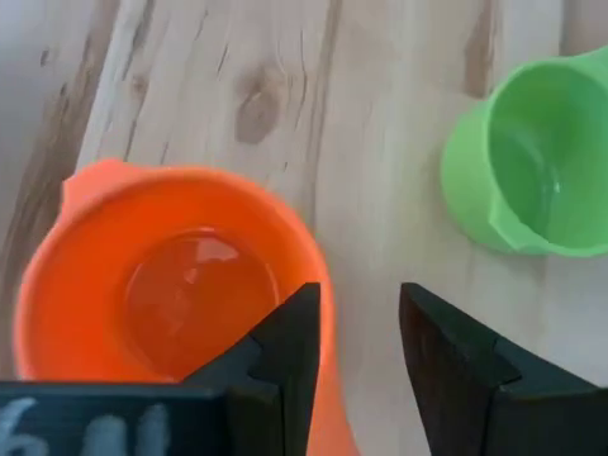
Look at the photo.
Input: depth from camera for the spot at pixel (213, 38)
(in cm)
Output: 18.6 cm.
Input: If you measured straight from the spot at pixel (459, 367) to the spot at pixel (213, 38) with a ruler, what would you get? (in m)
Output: 0.173 m.
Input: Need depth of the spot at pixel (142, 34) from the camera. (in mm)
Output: 180 mm.
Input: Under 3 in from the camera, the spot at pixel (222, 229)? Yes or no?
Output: No.
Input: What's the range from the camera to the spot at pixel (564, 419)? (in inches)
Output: 1.7 in.
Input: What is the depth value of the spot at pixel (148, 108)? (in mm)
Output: 176 mm.
